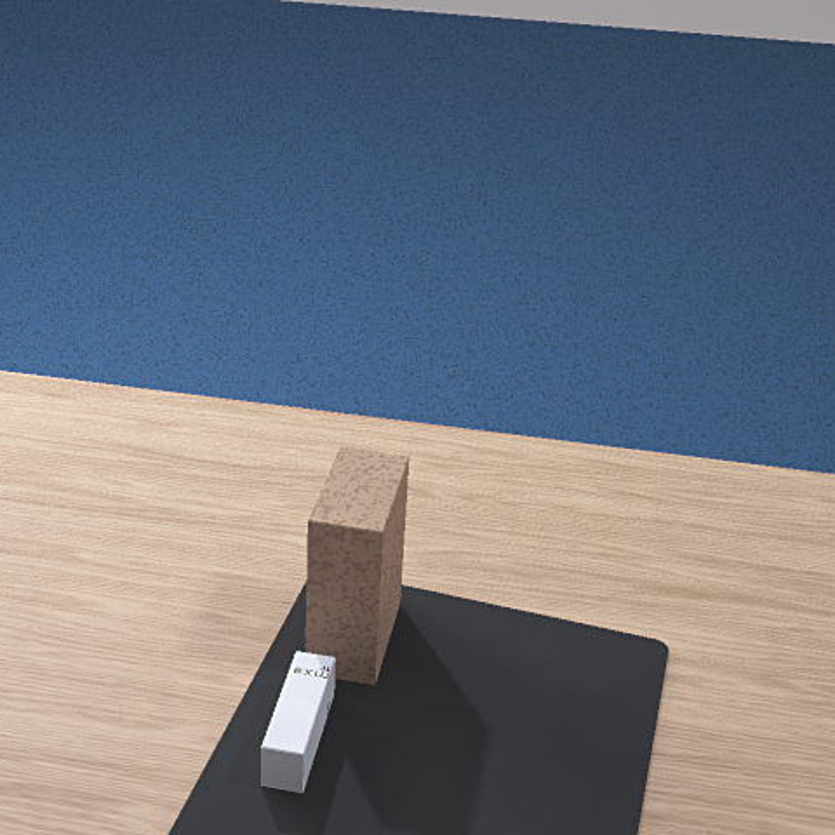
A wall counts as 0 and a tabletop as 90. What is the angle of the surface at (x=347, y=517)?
about 88 deg
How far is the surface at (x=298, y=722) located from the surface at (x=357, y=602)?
about 8.5 cm
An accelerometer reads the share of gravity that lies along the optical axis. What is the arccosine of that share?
about 59 deg
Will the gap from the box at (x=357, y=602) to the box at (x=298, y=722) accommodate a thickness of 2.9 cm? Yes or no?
no
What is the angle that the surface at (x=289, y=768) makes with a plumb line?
about 0 deg
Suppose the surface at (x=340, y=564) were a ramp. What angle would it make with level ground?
about 90 deg
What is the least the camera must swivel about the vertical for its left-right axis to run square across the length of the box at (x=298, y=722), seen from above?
about 7 deg
